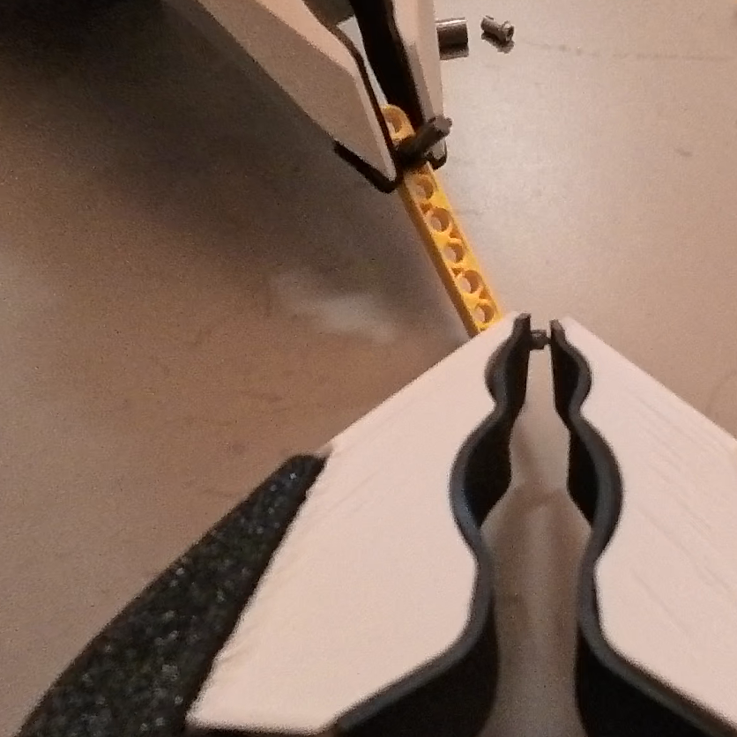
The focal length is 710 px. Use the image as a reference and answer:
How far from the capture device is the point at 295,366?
7.62 inches

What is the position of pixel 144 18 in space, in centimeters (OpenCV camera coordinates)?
(-6.5, -10.9, 25.3)

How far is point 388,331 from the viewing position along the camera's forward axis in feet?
0.634

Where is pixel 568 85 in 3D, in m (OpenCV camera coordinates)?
(0.064, -0.089, 0.218)

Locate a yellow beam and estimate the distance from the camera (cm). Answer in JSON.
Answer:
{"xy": [448, 250], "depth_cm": 16.8}

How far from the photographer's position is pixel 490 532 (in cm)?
16.6

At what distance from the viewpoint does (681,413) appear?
0.315 feet

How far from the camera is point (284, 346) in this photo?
7.75 inches

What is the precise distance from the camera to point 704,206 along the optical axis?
0.192m

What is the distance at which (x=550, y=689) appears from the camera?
0.149m

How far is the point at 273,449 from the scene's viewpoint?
18.5cm
